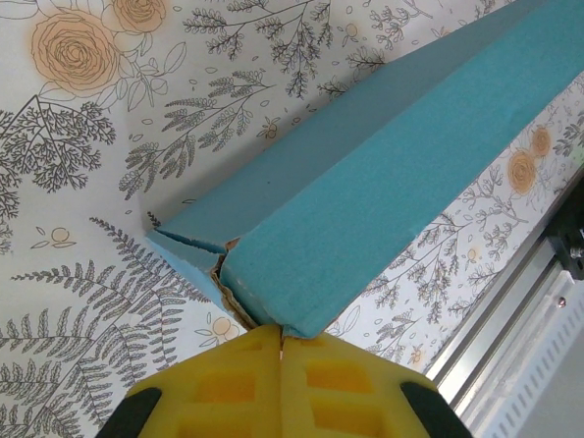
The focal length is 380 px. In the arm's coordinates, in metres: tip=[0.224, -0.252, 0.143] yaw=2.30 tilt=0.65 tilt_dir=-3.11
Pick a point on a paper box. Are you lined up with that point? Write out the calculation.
Paper box: at (286, 242)
Spot straight below the gripper: (176, 273)
Gap right in the picture ≈ 0.001 m
Gap up in the picture ≈ 0.025 m
Picture right, in the arm's axes = (cos(yaw), sin(yaw)) = (cos(2.30), sin(2.30)) = (-0.666, 0.746)
Picture up, in the arm's axes = (-sin(yaw), cos(yaw)) = (-0.746, -0.666)
Move = gap right × picture right + gap up × picture up = 0.001 × (-0.666, 0.746) + 0.025 × (-0.746, -0.666) = (-0.019, -0.016) m
Target = tip + move = (0.224, -0.252) + (-0.019, -0.016) = (0.205, -0.268) m
Length of the move = √((-0.019)² + (-0.016)²) = 0.025 m
Lined up (within 0.02 m)? 0.025 ≥ 0.02, so no
